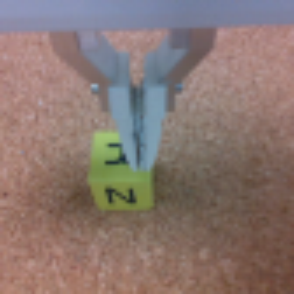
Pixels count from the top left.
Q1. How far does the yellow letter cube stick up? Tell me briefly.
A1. I'd say 36mm.

